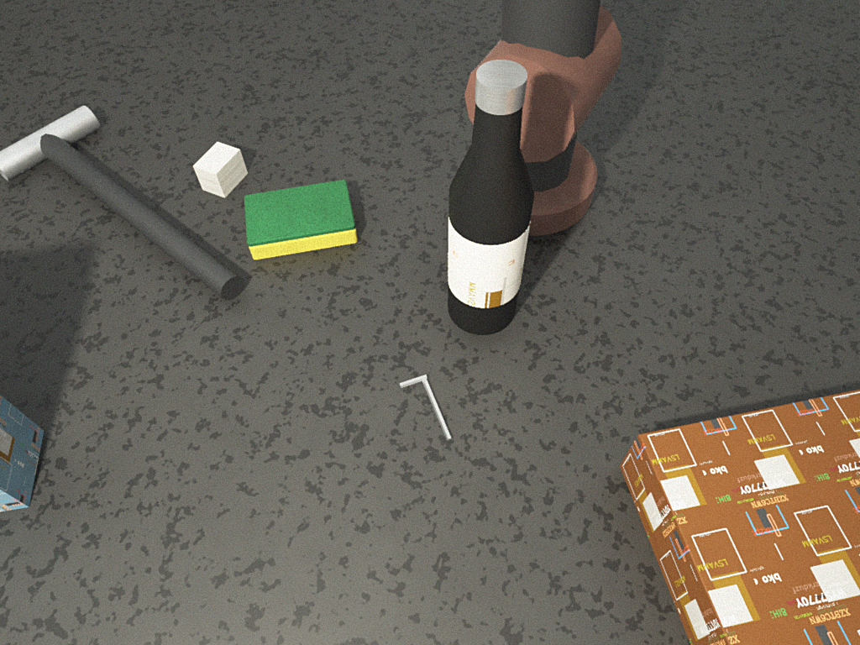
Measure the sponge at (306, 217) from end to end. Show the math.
True size ≈ 9.8 cm
Edge pixels: (246, 228), (351, 210)
Size in the image = √((351 - 246)² + (228 - 210)²) = 107 px
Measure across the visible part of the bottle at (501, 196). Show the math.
True size ≈ 5.8 cm
Edge pixels: (449, 195), (533, 198)
Size in the image = √((533 - 449)² + (198 - 195)²) = 84 px
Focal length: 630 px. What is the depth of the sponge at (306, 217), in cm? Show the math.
Depth = focal length · true size / size in the image = 630 · 9.8 / 107 = 57.7 cm
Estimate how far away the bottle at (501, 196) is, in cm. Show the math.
Depth = focal length · true size / size in the image = 630 · 5.8 / 84 = 43.5 cm
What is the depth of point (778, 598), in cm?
36.8
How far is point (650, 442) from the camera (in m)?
0.424
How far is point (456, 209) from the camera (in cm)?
43.9
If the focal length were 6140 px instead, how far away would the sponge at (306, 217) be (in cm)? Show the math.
Depth = focal length · true size / size in the image = 6140 · 9.8 / 107 = 562.4 cm
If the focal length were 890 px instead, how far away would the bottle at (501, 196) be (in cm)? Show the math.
Depth = focal length · true size / size in the image = 890 · 5.8 / 84 = 61.5 cm
